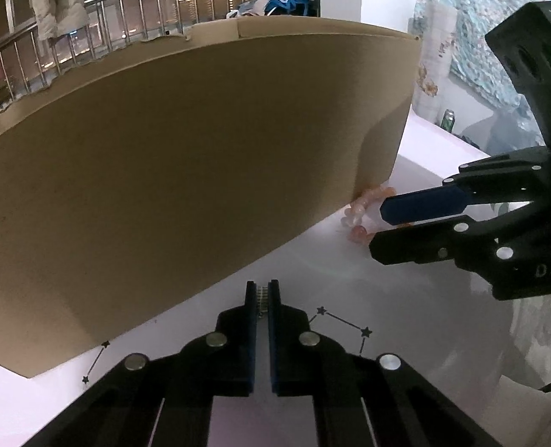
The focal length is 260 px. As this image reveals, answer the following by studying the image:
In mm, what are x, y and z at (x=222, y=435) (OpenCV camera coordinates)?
(-21, 89, 81)

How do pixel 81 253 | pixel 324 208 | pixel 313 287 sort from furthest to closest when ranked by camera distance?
1. pixel 324 208
2. pixel 313 287
3. pixel 81 253

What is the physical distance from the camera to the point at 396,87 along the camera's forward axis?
12.2 centimetres

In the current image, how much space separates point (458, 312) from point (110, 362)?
19.0 cm

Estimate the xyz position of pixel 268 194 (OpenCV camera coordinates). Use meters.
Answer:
(-0.003, -0.013, 0.114)

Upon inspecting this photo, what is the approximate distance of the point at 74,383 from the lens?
8.6 cm

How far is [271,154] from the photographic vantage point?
0.10 meters

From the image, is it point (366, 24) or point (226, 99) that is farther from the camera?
point (366, 24)

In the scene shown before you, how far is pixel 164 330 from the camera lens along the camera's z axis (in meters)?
0.12

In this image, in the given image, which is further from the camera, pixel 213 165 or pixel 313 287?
pixel 313 287

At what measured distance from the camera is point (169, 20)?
1493 millimetres

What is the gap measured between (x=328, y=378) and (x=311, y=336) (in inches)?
0.73

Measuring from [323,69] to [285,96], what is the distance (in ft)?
0.07

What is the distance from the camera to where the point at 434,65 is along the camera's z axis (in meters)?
1.02

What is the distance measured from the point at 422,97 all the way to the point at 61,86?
1571 mm

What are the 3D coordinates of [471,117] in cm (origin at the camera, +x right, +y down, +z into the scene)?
(117.1, -62.6, 112.6)

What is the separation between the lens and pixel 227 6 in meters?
1.66

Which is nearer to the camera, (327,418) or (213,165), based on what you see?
(327,418)

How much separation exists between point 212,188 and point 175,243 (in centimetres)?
2.7

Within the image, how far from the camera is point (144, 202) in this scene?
7.6 centimetres

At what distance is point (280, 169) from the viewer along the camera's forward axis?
108 mm

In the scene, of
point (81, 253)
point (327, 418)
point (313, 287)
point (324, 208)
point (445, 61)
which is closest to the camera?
point (327, 418)

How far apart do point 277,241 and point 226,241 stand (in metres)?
0.04
